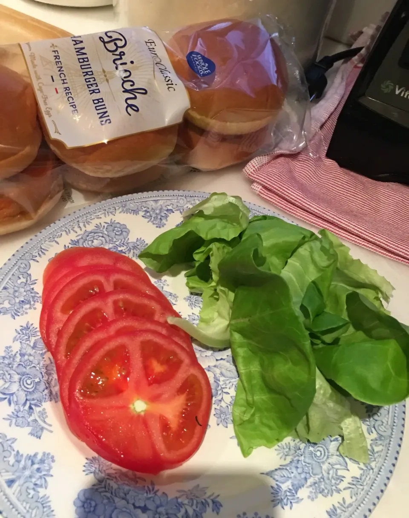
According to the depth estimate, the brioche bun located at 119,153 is 49.6 centimetres from the camera.
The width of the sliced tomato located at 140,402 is 8.3 centimetres.
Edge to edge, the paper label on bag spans 11.1 centimetres.
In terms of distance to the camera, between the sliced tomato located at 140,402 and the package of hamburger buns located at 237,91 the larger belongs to the package of hamburger buns.
